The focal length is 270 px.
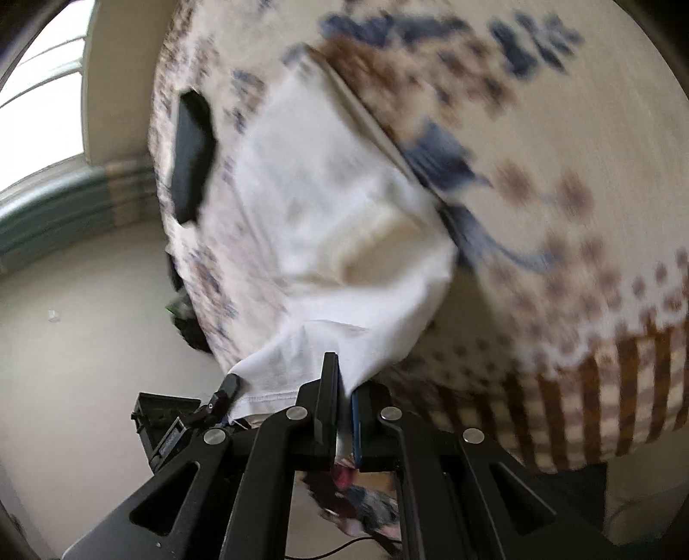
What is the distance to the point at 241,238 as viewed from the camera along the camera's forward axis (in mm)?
377

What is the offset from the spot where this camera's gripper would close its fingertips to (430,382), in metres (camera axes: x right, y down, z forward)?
(0.075, 0.041, 0.089)

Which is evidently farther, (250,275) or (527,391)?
(250,275)

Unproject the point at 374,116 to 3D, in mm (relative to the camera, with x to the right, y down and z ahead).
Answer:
(24, -133, 170)

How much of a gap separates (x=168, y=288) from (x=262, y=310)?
2059mm

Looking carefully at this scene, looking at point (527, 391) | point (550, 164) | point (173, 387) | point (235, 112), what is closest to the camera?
point (550, 164)

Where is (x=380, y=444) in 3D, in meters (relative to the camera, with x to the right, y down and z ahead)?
(0.011, 0.044, 0.070)

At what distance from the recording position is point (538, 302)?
13.5cm

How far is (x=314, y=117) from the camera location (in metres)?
0.18

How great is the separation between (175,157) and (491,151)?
2.305 feet

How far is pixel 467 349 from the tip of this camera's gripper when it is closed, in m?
0.11

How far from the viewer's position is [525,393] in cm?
15.6

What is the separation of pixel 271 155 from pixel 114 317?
7.302ft

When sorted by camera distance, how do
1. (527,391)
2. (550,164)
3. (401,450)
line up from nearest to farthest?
(401,450), (550,164), (527,391)

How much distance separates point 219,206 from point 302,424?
1.418 feet

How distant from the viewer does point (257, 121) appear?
0.24 metres

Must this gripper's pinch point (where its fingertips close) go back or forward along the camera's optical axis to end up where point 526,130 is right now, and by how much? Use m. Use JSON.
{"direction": "back", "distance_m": 0.027}

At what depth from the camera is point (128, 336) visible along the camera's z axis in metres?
1.60

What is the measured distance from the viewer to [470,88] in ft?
0.37

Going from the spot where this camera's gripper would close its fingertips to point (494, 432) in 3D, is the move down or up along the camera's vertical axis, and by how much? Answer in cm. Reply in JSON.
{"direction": "down", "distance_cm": 8.3}

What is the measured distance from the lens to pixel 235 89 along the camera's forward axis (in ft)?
0.93

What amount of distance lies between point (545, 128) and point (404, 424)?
0.16 m

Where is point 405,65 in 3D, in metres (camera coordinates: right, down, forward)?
(0.043, -0.158, 0.133)

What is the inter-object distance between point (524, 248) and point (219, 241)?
1.538 ft

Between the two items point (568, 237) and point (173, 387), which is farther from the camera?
point (173, 387)

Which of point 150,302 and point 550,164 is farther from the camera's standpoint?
point 150,302

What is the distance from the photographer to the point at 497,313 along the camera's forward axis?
0.519 feet
